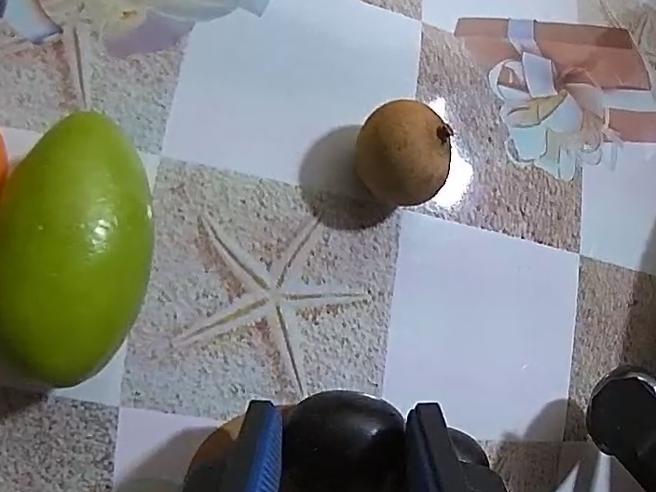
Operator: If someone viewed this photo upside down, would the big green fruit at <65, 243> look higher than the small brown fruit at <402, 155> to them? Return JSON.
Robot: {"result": "yes"}
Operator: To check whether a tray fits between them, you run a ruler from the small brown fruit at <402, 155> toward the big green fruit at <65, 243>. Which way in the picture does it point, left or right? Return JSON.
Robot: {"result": "left"}
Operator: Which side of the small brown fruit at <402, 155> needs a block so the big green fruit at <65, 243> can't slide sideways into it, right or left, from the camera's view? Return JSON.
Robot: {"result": "left"}
